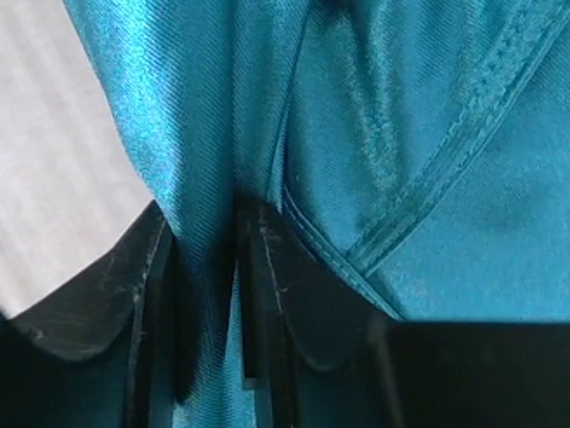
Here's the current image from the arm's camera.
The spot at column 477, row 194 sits 141 millimetres from the camera.
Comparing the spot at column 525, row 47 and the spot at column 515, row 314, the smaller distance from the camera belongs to the spot at column 525, row 47.
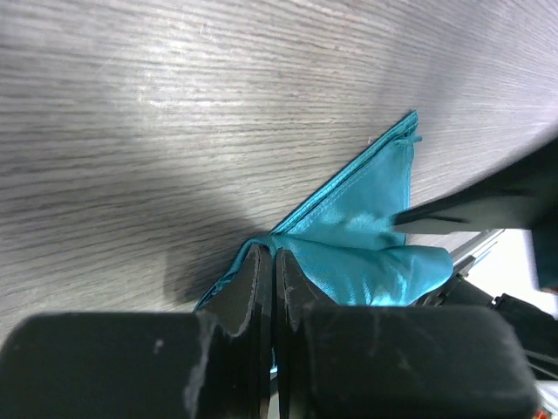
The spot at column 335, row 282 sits 171 millimetres from the camera.
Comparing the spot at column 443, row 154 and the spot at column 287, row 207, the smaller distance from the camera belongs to the spot at column 287, row 207.
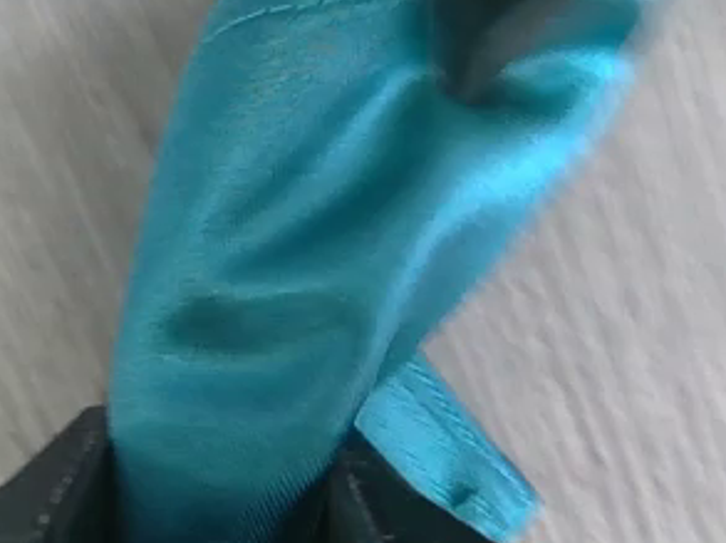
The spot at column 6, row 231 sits 137 millimetres from the camera.
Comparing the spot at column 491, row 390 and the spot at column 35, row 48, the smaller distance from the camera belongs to the spot at column 35, row 48.
